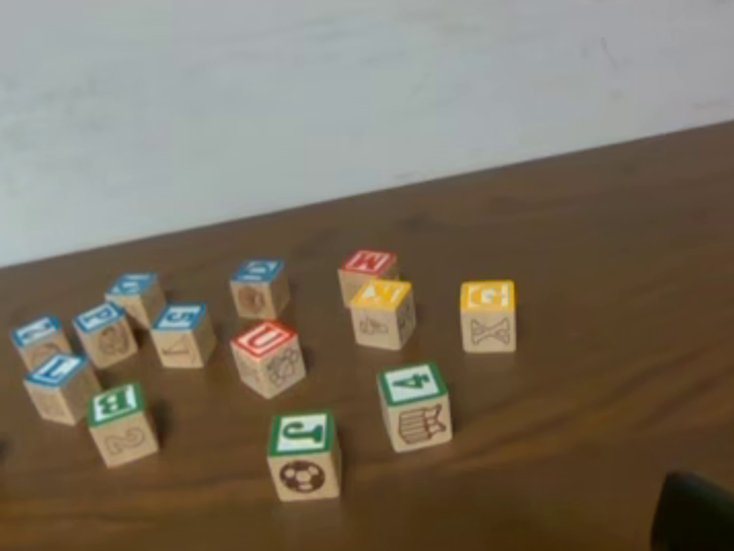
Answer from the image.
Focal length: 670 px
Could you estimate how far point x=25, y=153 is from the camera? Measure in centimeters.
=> 56.4
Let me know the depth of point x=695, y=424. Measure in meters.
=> 0.329
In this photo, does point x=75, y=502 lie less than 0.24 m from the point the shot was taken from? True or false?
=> False.
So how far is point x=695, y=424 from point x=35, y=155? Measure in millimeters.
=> 537
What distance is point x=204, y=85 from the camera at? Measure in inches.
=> 22.2
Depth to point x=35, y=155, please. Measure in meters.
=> 0.567
